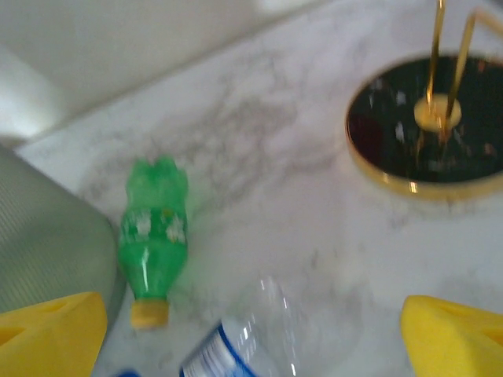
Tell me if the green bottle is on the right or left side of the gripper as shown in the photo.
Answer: Left.
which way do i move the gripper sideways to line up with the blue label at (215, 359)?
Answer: Left.
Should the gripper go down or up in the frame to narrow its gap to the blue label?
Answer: Down.
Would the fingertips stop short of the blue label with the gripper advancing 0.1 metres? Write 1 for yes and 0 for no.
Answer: 0
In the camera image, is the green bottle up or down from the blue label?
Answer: Up.
